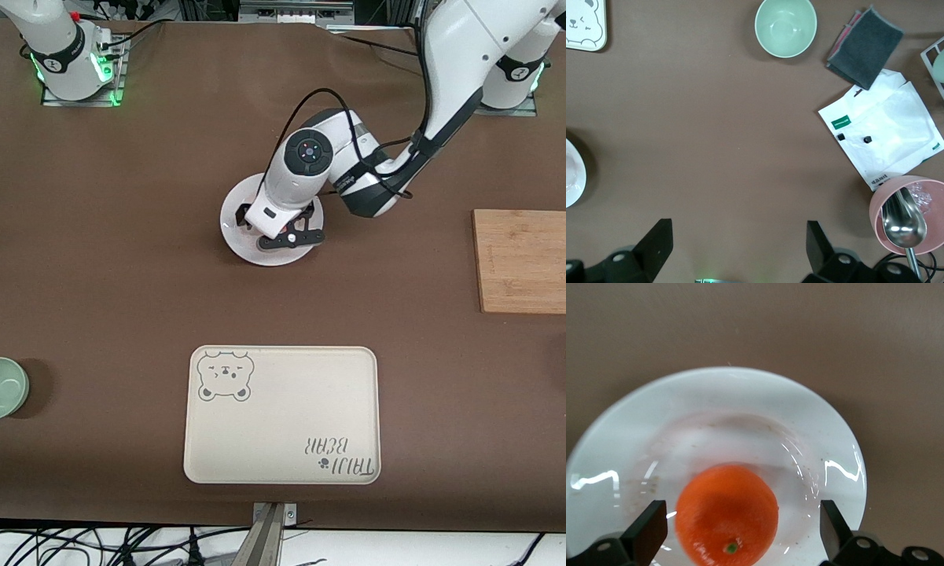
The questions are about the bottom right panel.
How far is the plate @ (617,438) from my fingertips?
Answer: The gap is 10.1 centimeters.
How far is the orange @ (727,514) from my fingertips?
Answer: The gap is 1.3 centimeters.
